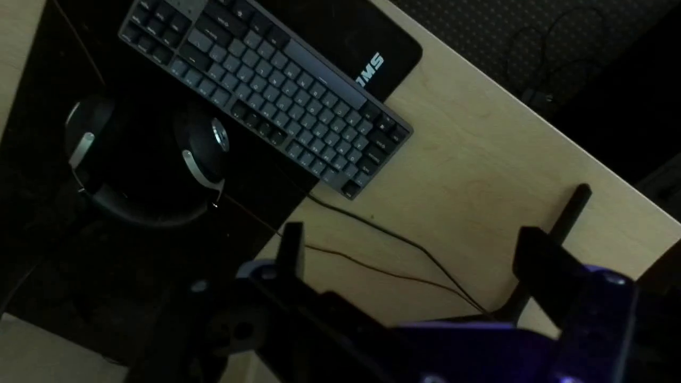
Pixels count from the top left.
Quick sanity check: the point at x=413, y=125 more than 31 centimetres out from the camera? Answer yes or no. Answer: yes
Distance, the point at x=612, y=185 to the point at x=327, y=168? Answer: Close to 41.5 centimetres.
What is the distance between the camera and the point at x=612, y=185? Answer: 56.9 centimetres from the camera.
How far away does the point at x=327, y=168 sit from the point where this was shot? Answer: I'd say 53.3 centimetres.
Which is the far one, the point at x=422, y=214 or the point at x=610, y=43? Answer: The point at x=610, y=43 is further.
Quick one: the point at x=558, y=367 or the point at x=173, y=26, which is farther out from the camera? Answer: My answer is the point at x=173, y=26.
